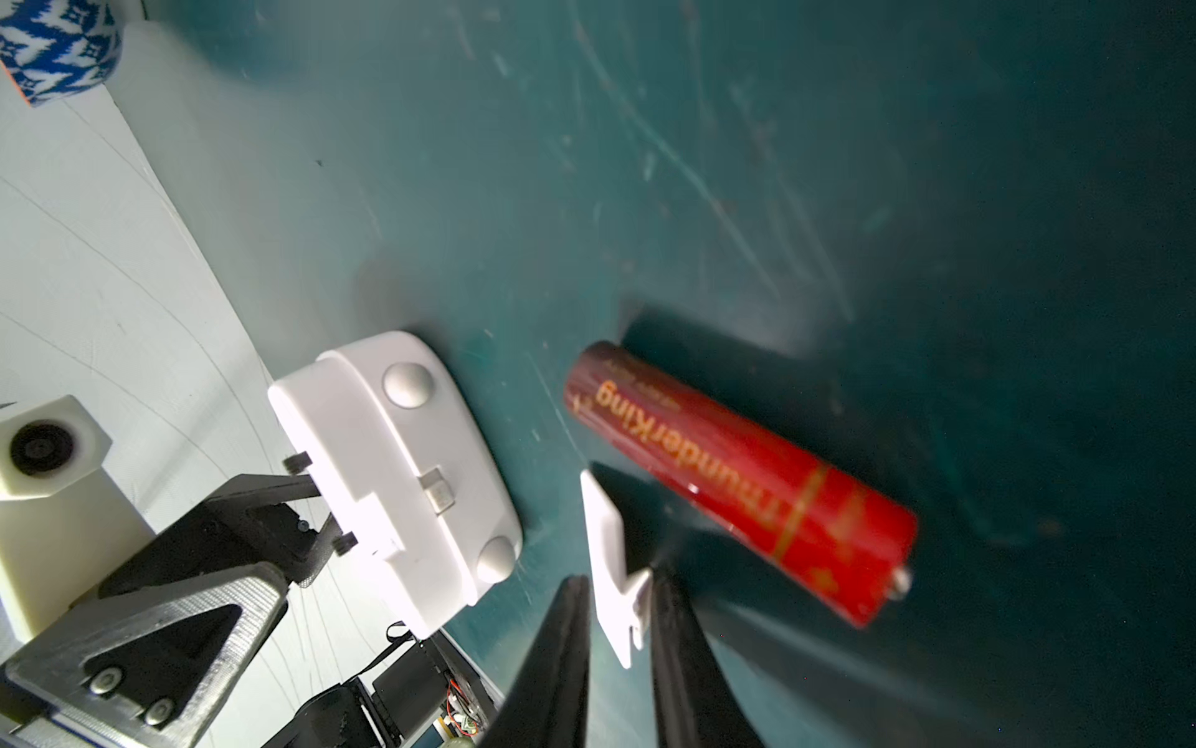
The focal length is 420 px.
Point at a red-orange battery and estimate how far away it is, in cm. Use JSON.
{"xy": [832, 531], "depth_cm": 4.9}
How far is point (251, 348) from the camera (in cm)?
56.4
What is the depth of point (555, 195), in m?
0.07
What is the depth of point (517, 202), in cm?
8.0
